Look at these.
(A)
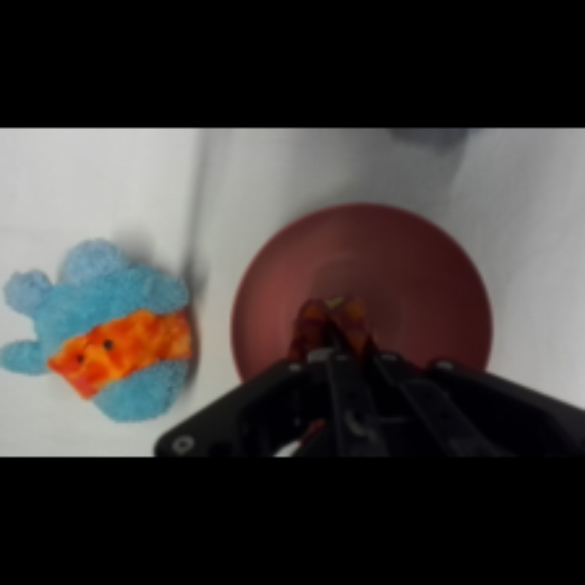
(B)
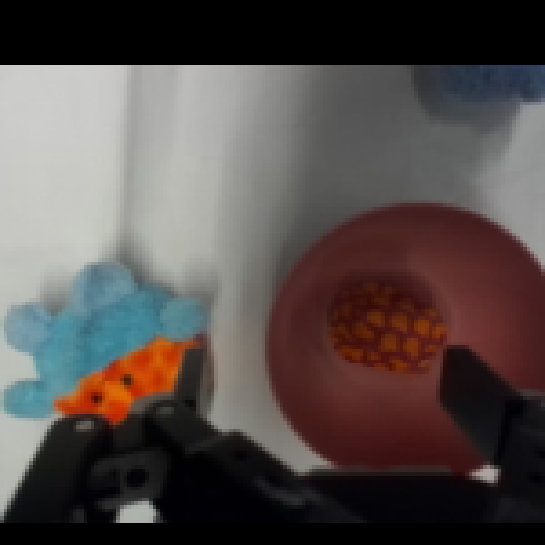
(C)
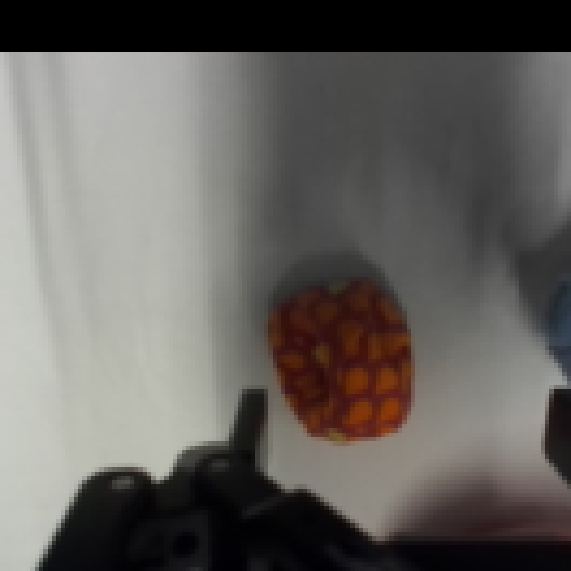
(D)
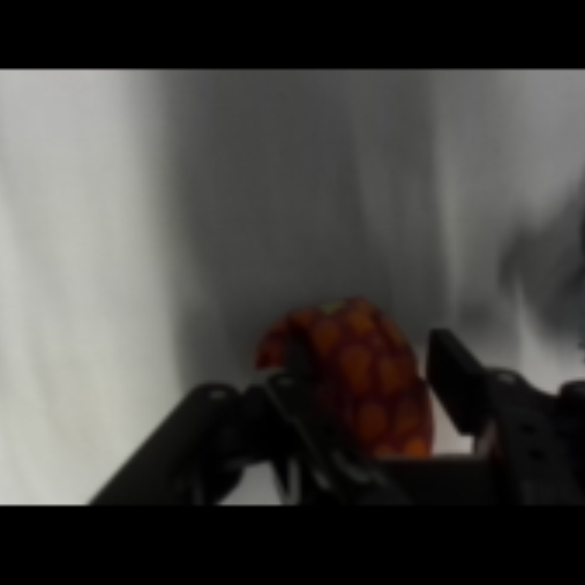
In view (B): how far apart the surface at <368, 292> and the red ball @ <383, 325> That's roughly 2.6 centimetres.
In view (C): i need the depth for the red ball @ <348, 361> Around 20.3 centimetres.
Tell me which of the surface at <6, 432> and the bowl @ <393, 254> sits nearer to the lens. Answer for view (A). The bowl @ <393, 254> is in front.
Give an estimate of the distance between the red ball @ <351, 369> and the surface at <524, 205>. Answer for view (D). Approximately 10.7 centimetres.
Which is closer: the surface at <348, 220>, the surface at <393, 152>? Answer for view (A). The closer one is the surface at <348, 220>.
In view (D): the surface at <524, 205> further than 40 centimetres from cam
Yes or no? no
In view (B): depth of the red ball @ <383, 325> Estimated at 31.0 centimetres.
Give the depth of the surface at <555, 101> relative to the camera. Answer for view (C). 23.3 centimetres or so.
